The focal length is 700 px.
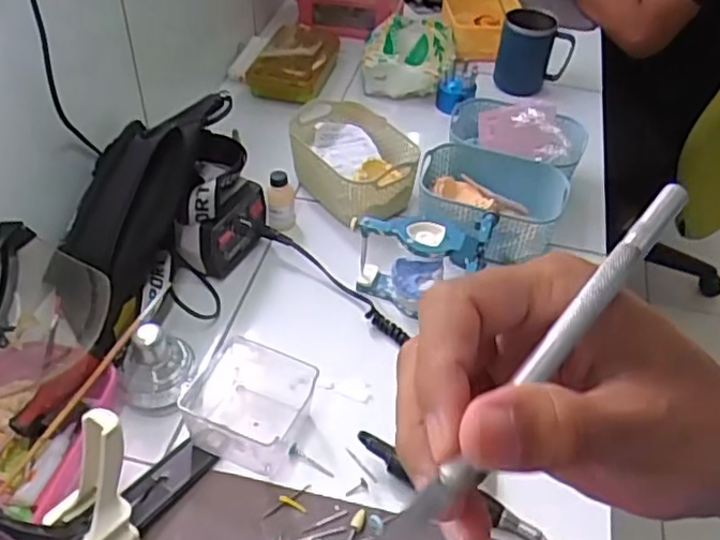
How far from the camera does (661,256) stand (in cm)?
186.0

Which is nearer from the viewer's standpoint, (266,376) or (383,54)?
(266,376)

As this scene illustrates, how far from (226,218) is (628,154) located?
1.02m

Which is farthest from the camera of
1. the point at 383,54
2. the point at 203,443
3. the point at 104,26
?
the point at 383,54

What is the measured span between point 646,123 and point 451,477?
1436 mm

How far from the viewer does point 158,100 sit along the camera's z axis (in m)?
1.10

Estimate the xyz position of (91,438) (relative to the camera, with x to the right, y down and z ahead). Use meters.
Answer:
(-0.198, 0.125, 0.517)

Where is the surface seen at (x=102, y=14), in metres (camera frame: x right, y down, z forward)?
(-0.343, -0.340, 0.926)

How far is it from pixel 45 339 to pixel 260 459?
239 millimetres

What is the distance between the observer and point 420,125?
111.0cm

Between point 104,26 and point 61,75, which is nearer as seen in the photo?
point 104,26

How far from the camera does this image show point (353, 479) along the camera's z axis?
628 mm

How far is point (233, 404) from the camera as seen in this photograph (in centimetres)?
69.1

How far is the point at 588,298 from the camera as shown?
7.77 inches

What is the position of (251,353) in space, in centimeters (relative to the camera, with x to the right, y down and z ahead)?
(-10.8, 8.2, 69.3)

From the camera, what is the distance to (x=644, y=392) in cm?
19.0

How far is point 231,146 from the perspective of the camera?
792 millimetres

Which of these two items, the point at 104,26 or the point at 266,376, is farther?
the point at 104,26

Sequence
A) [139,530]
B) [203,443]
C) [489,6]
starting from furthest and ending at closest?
1. [489,6]
2. [203,443]
3. [139,530]

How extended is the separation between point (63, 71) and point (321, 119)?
453mm

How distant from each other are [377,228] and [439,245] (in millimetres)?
69

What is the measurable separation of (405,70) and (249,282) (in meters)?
0.47

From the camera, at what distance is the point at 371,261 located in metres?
0.78
